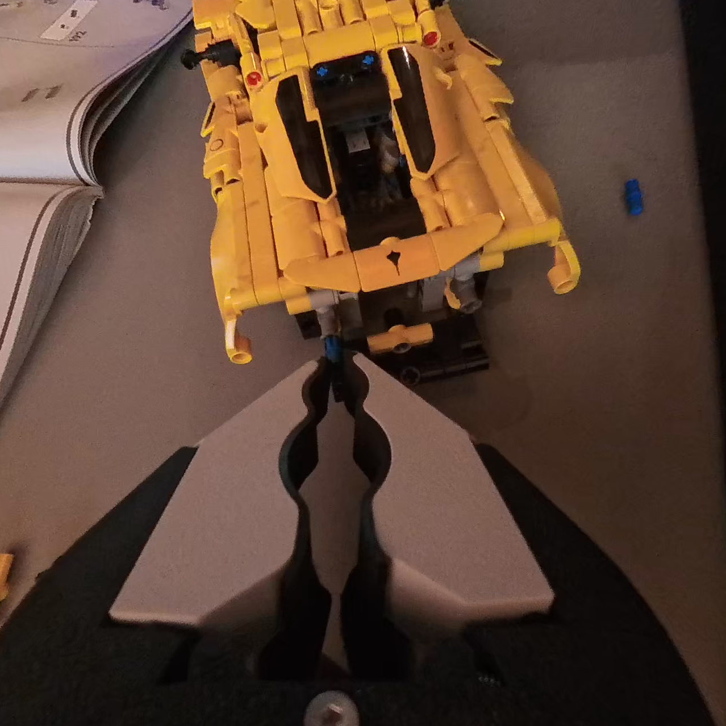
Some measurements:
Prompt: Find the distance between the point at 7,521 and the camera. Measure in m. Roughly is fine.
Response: 0.16 metres

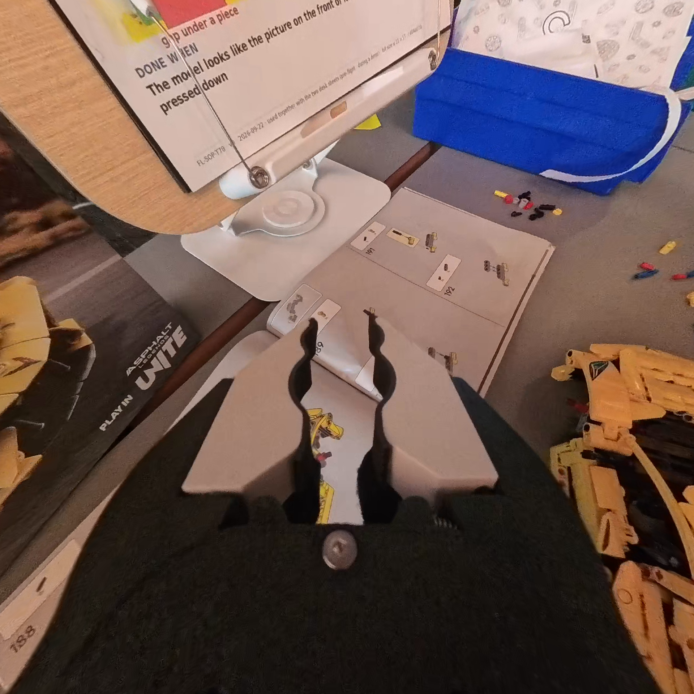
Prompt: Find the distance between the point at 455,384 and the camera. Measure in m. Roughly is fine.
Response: 0.09 metres

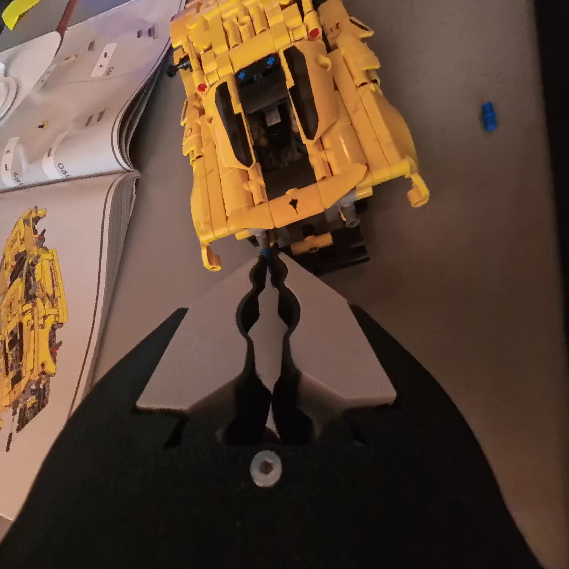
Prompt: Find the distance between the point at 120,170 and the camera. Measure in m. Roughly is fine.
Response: 0.23 metres

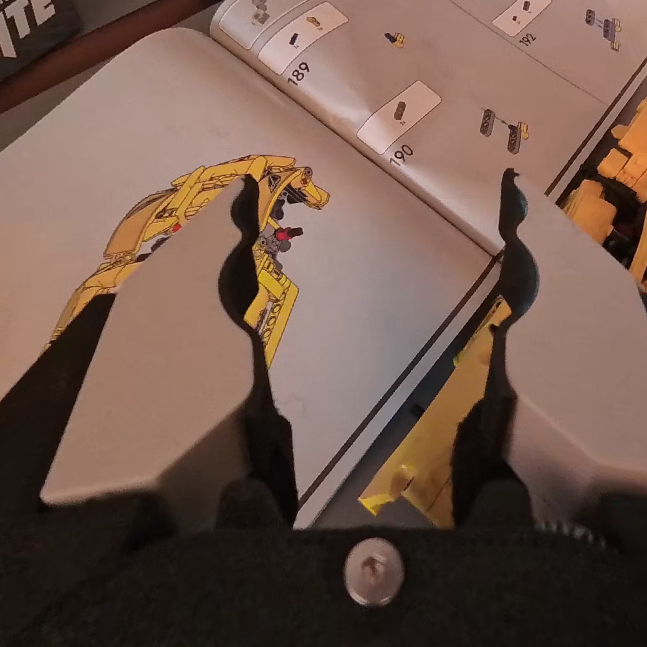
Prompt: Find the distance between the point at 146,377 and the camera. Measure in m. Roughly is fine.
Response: 0.08 metres

